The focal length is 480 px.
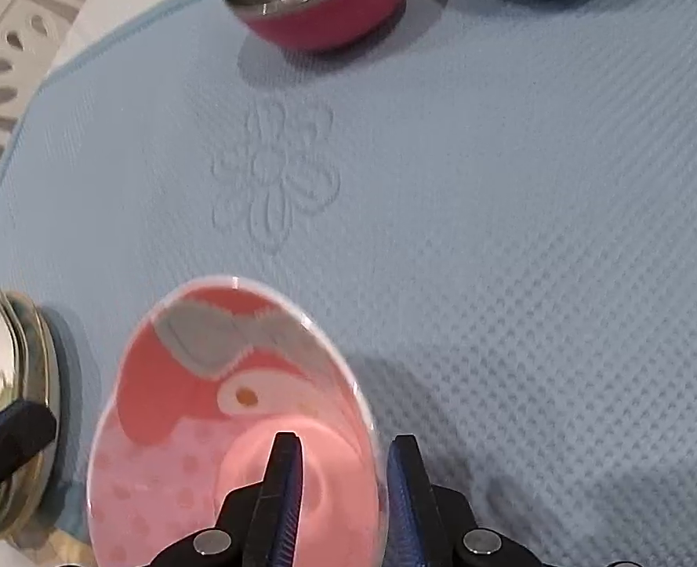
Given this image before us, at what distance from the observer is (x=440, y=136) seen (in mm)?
237

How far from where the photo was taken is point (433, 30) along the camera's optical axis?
0.868 feet

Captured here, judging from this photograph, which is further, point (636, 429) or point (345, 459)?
point (345, 459)

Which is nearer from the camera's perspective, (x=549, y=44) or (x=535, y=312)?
(x=535, y=312)

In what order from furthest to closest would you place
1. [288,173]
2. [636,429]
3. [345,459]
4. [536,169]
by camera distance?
[288,173], [536,169], [345,459], [636,429]

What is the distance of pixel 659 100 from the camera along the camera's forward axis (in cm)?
19.3

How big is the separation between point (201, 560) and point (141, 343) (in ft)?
0.42

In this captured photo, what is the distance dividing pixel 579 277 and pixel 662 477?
8.8cm

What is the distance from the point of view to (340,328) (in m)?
0.22

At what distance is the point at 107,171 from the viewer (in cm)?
36.0

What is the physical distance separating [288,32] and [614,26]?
0.615 feet

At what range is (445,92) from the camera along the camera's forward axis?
245 millimetres

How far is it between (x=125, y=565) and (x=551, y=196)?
0.806 ft

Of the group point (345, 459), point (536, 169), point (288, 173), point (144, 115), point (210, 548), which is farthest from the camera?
point (144, 115)

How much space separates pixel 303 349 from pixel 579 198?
0.14 meters

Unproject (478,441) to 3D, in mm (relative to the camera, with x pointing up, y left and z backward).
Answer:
(-62, -52, -181)

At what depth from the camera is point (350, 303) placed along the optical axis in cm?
22.6

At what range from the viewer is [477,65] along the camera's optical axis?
0.24m

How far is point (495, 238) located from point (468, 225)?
0.56 inches

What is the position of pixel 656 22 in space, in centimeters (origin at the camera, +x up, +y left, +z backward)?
(15.4, -17.5, -20.6)

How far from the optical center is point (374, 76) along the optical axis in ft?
0.88

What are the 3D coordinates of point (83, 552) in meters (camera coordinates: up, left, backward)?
(-0.172, 0.174, -0.246)

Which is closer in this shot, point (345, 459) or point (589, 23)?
point (345, 459)
